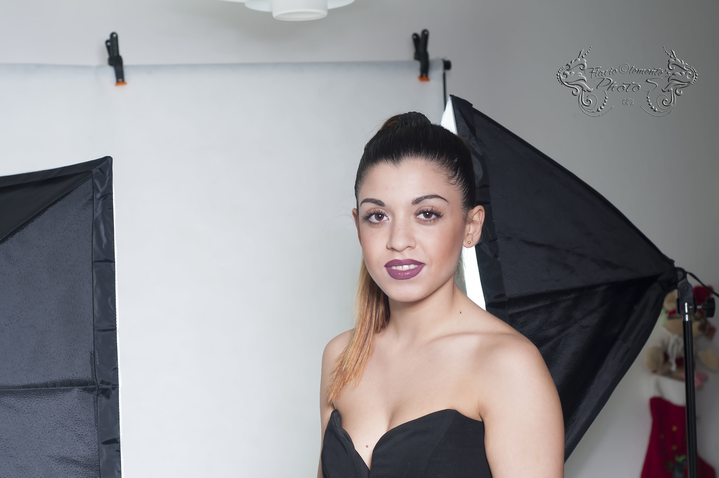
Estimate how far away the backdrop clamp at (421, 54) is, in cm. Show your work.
Opposite edges: (423, 29), (423, 81)
Actual span ≈ 12.4 cm
Apparent span = 81 − 29 = 52 px
Focal length ≈ 1500 px
Distance = focal length × actual span ÷ apparent span = 1500 × 12.4 ÷ 52 = 357.7 cm
